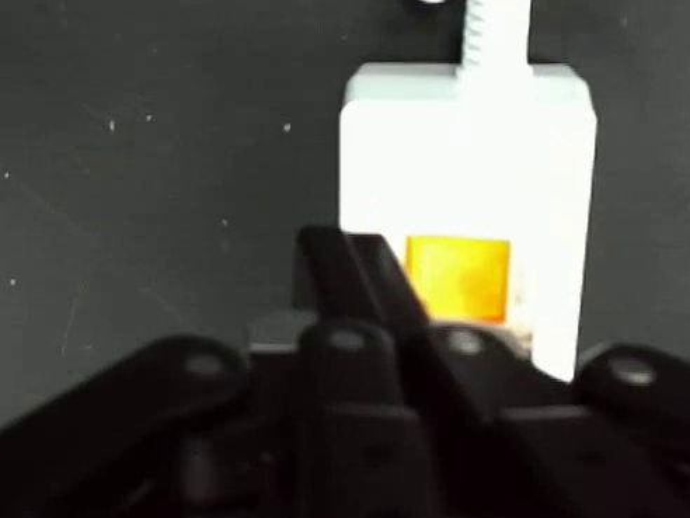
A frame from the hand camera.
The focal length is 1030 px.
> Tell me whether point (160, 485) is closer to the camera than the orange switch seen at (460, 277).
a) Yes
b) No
a)
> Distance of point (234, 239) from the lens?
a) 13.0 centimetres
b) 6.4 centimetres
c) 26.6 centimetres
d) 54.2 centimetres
c)
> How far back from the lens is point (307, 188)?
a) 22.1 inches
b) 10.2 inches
b)
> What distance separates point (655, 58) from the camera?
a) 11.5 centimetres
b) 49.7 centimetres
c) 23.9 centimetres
c)
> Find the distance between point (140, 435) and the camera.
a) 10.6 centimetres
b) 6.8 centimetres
a)
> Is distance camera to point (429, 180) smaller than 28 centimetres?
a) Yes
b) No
a)
